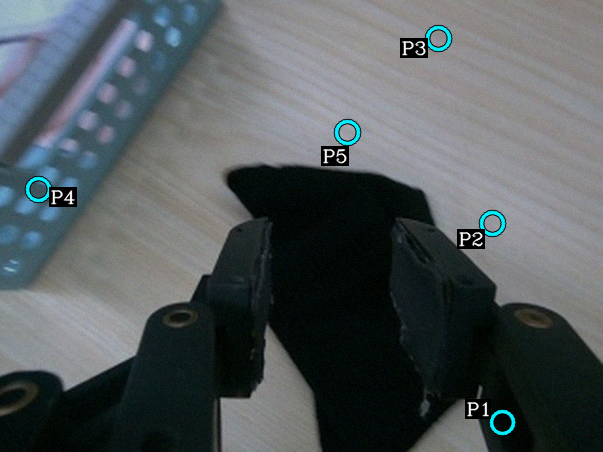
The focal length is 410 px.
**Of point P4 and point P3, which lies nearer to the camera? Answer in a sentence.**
Of the two, point P4 and point P3, the one nearest the camera is point P4.

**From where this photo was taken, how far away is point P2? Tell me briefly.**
The depth of point P2 is 20.0 cm.

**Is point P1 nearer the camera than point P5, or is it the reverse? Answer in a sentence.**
For point P1 versus point P5, closer to the camera is point P1.

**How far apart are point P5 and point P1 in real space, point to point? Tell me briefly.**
From point P5 to point P1 it is 16.9 cm.

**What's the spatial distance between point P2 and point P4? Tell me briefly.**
Straight-line distance, point P2 to point P4: 20.8 cm.

